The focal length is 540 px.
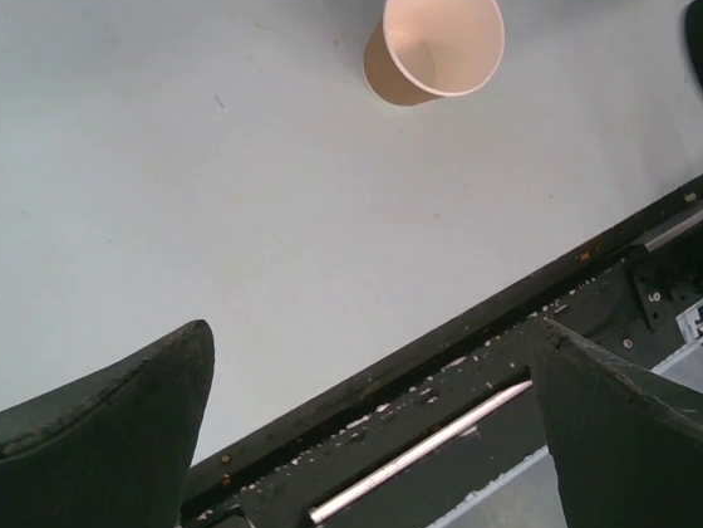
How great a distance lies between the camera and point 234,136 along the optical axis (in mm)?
410

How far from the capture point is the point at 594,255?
0.52 m

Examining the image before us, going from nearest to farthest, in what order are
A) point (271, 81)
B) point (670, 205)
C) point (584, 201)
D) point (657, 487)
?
point (657, 487) < point (271, 81) < point (584, 201) < point (670, 205)

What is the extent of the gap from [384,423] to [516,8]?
1.252ft

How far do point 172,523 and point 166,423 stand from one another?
0.03m

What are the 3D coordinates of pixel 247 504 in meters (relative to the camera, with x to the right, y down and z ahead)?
(-0.080, 0.188, 0.423)

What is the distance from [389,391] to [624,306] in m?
0.25

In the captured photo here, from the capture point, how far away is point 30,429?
78 millimetres

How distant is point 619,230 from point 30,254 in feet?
1.67

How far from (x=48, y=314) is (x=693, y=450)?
0.40 metres

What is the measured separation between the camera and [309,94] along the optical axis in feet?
1.39

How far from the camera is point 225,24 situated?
405 mm

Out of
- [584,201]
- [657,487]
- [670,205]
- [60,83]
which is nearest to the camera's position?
[657,487]

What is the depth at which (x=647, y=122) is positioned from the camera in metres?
0.52

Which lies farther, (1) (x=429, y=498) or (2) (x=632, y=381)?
(1) (x=429, y=498)

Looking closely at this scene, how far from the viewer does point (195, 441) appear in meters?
0.14

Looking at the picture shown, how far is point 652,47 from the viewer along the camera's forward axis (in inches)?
20.44

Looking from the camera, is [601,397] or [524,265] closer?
[601,397]

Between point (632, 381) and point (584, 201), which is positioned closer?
point (632, 381)

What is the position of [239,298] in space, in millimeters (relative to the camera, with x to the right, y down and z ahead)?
(-85, 26, 416)

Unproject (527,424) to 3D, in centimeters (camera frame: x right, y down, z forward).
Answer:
(16.3, 14.8, 49.0)

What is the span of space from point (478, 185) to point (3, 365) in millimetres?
387

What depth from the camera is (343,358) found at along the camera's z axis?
17.42 inches
